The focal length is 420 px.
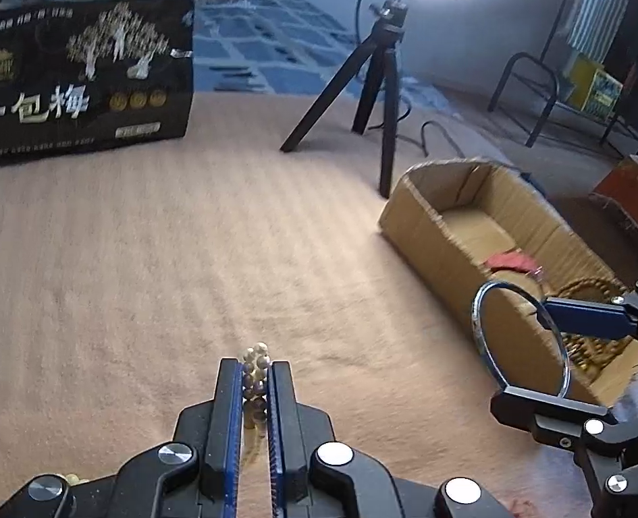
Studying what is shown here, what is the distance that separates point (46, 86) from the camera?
29.3cm

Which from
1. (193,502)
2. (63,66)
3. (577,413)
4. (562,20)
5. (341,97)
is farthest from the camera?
(562,20)

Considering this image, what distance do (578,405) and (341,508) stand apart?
12.0 cm

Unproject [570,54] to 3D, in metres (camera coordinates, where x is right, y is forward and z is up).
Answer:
(1.374, 1.704, 1.056)

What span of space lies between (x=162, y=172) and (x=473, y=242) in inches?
12.37

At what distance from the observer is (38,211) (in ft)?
0.94

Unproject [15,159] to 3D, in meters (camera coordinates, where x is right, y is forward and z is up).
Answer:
(-0.290, 0.317, 0.101)

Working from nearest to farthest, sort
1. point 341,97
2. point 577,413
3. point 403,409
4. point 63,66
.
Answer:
point 577,413
point 403,409
point 63,66
point 341,97

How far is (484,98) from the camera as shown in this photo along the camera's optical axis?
205.4cm

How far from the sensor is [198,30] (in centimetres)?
74.6

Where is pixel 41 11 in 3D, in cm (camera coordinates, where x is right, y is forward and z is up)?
(-23.0, 25.5, 22.2)

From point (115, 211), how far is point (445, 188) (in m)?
0.32

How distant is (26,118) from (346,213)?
315 mm

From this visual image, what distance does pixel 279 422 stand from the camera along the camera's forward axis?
0.287 feet

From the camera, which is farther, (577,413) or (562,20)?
(562,20)

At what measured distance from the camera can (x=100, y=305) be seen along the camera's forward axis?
0.25 m

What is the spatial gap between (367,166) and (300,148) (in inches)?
3.11

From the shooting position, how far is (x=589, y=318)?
18.8cm

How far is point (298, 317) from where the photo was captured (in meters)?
0.29

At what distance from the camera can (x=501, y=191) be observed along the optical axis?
0.43 m

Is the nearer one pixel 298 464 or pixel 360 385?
pixel 298 464

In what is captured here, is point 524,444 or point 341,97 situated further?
point 341,97

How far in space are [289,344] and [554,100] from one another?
6.097ft
